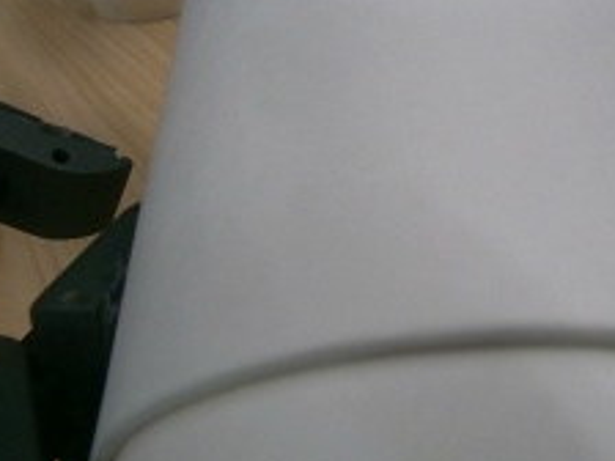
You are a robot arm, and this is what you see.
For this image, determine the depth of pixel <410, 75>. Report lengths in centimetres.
5.9 cm.
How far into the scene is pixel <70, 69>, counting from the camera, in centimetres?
28.6 cm.
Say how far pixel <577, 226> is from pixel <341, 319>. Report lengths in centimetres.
2.2 cm.
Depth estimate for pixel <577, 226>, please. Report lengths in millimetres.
51 mm.
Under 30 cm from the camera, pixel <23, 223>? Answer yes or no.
Yes.
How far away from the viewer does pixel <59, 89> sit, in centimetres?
27.5 cm.
